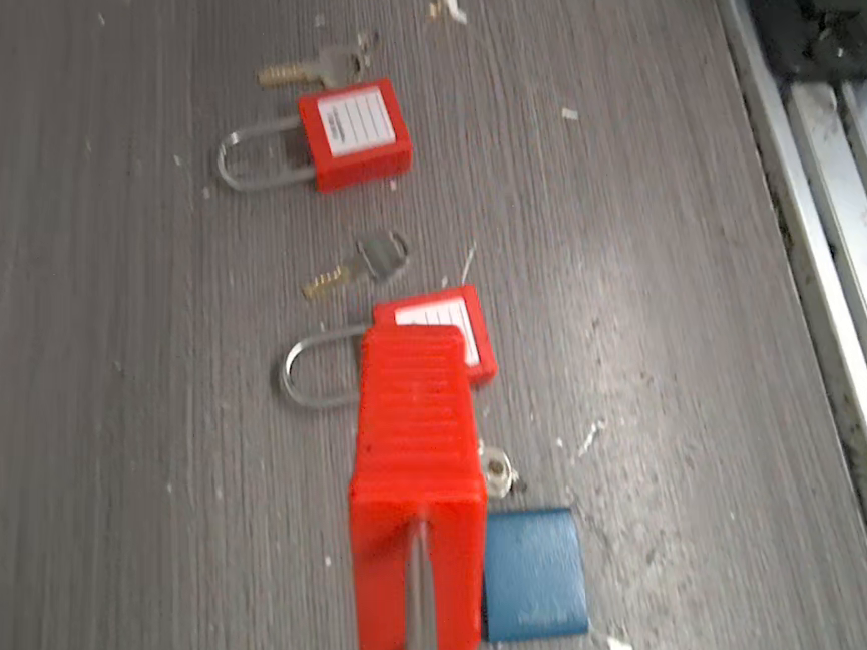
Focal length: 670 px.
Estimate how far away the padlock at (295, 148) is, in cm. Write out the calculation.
Real size ~ 9.1 cm
Opposite edges: (215, 167), (403, 123)
Apparent size = sqrt((403 - 215)**2 + (167 - 123)**2) = 193 px
Distance = focal length * real size / apparent size = 670 * 9.1 / 193 = 31.6 cm
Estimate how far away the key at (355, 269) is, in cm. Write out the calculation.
Real size ~ 5.1 cm
Opposite edges: (307, 298), (405, 241)
Apparent size = sqrt((405 - 307)**2 + (298 - 241)**2) = 113 px
Distance = focal length * real size / apparent size = 670 * 5.1 / 113 = 30.2 cm
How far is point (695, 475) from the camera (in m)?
0.290
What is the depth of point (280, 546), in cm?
26.4
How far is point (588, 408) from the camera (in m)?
0.295
